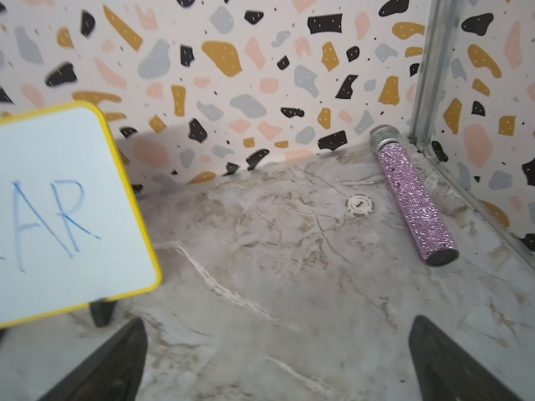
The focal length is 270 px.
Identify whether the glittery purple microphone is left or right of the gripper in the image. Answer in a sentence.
For alignment with the glittery purple microphone, the direction of travel is right.
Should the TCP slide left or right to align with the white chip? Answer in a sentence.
To reach the white chip, the hand has to go right.
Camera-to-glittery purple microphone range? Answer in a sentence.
The photo places the glittery purple microphone at a depth of 34.5 cm.
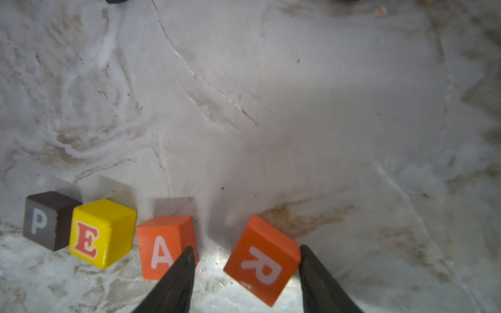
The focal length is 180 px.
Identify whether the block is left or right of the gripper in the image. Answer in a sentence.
For alignment with the block, the direction of travel is left.
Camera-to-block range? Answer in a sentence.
The photo places the block at a depth of 9.9 cm.
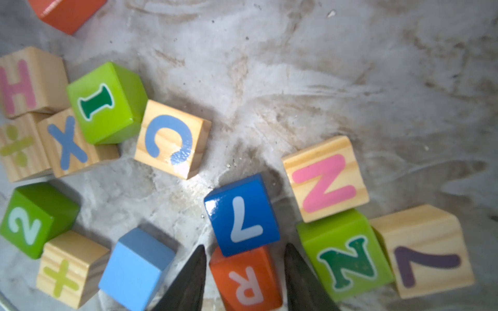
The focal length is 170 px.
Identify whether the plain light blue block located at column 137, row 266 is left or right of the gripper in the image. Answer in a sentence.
For alignment with the plain light blue block located at column 137, row 266, the direction of travel is left.
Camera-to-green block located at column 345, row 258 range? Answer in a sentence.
The photo places the green block located at column 345, row 258 at a depth of 7.5 cm.
